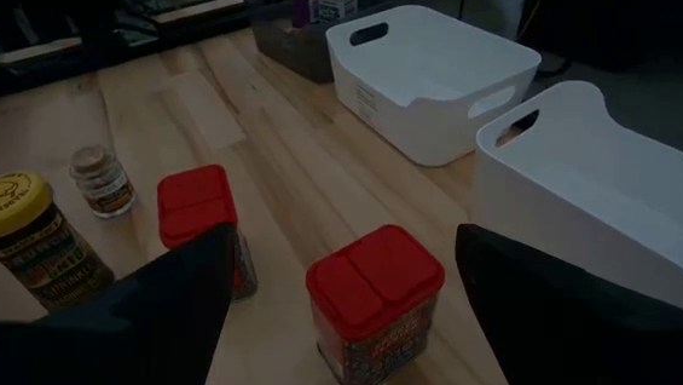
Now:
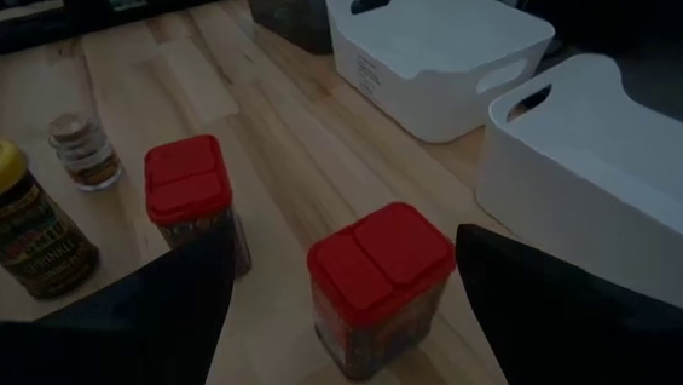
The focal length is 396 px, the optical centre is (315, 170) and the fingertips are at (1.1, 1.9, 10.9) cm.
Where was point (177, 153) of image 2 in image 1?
[187, 182]
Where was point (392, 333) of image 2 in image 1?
[387, 348]
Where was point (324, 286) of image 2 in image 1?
[321, 303]
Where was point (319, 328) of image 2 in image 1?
[320, 346]
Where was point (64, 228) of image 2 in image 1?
[83, 253]
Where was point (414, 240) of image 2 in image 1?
[404, 260]
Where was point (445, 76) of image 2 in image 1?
[437, 104]
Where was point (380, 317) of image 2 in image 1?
[373, 332]
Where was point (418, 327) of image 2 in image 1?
[414, 342]
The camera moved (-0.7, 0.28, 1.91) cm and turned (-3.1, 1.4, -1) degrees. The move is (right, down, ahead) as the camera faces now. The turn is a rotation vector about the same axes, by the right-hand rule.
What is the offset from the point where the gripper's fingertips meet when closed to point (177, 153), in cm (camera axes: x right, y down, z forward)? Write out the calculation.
Same point in image 1: (187, 182)
Lens distortion: small
Without the rotation = (187, 182) rotated by (3.1, -1.4, 1) degrees = (176, 158)
Shift in y = 158 - 153 = 5 px, too small to triangulate
Depth by eye: about 24.6 cm
Right of the camera = (x - centre x) * depth / focal length = (177 - 315) * 24.6 / 396 = -8.6 cm
Down from the camera = (y - centre y) * depth / focal length = (153 - 170) * 24.6 / 396 = -1.1 cm
Offset = (right, down, depth) - fingertips = (-8.6, -1.1, 24.6) - (1.1, 1.9, 10.9) = (-9.7, -3.0, 13.7) cm
Would closing now pinch that exact spot? no
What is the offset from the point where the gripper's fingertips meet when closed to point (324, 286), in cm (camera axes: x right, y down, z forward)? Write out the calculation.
Same point in image 1: (321, 303)
Lens distortion: small
Without the rotation = (321, 303) rotated by (3.1, -1.4, 1) degrees = (309, 280)
Shift in x = 309 - 324 = -15 px
Pixels from centre = 309 - 315 = -6 px
Depth = (focal length * move right - pixels from centre * move ahead) / shift = (396 * (-0.7) - (-6) * 1.91) / (-15) = (-277.2 - (-11.46)) / (-15) = -265.74 / (-15) = 17.7 cm
Right of the camera = (x - centre x) * depth / focal length = (324 - 315) * 17.7 / 396 = 0.4 cm
Down from the camera = (y - centre y) * depth / focal length = (286 - 170) * 17.7 / 396 = 5.2 cm
Offset = (right, down, depth) - fingertips = (0.4, 5.2, 17.7) - (1.1, 1.9, 10.9) = (-0.7, 3.3, 6.8) cm
Would closing now pinch that exact spot? no
